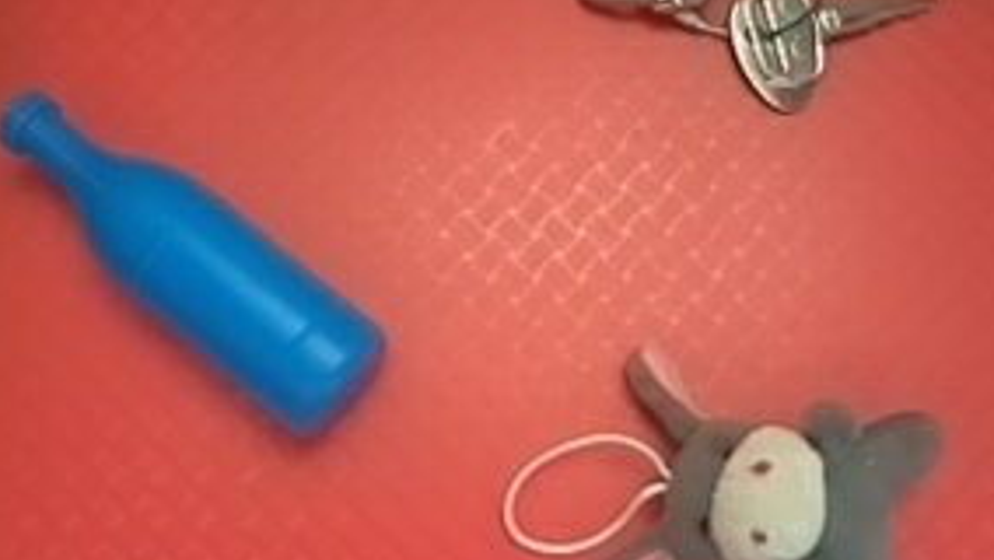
the blue bottle located at (169, 239), width
Give it in cm. Digits only.
Answer: 3.0
